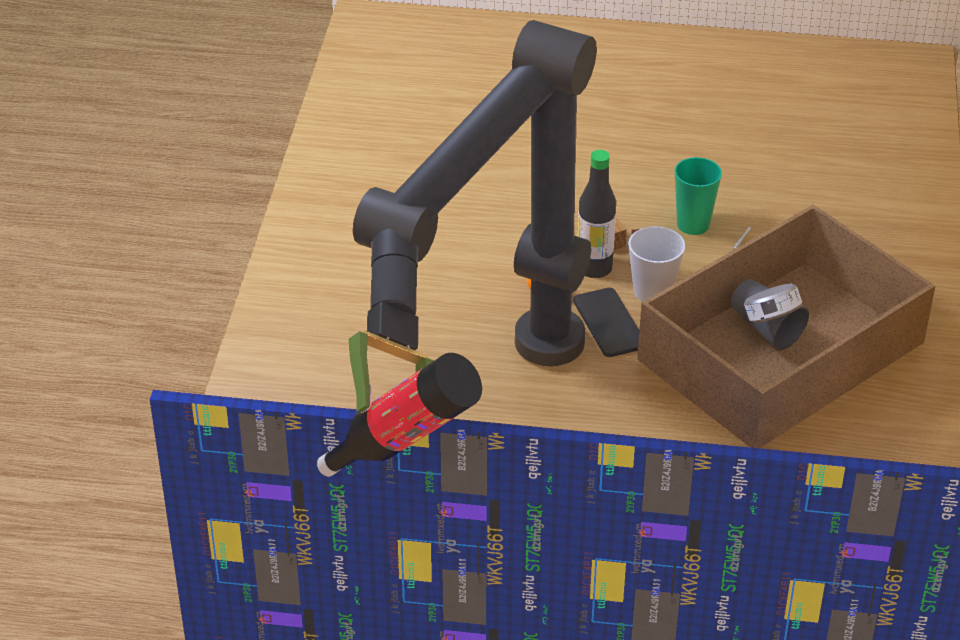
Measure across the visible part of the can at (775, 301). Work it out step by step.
Real span ≈ 8.3 cm
Edges: (747, 311), (799, 294)
Span in pixels = √((799 − 747)² + (311 − 294)²) = 55 px
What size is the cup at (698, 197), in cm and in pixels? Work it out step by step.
Real span ≈ 12.9 cm
Edges: (698, 157), (698, 234)
Span in pixels = 234 − 157 = 77 px
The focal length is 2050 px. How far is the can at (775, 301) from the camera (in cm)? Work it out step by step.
Distance = focal length × real span / span in pixels = 2050 × 8.3 / 55 = 309.4 cm
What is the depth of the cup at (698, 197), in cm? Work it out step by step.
Distance = focal length × real span / span in pixels = 2050 × 12.9 / 77 = 343.4 cm
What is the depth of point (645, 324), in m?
3.157
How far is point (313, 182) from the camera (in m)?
3.553
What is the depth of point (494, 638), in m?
3.128
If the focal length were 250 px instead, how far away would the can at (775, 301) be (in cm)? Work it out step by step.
Distance = focal length × real span / span in pixels = 250 × 8.3 / 55 = 37.7 cm
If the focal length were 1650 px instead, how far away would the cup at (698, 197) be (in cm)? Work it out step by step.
Distance = focal length × real span / span in pixels = 1650 × 12.9 / 77 = 276.4 cm
